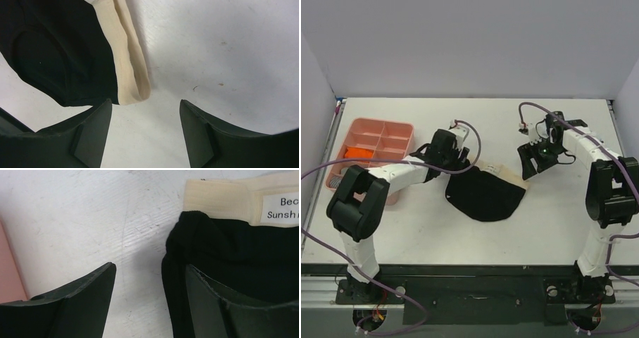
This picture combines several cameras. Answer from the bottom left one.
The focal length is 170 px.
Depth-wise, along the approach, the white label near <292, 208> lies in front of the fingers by 4.7 cm.
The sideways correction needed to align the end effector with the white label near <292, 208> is 13.2 cm to the right.
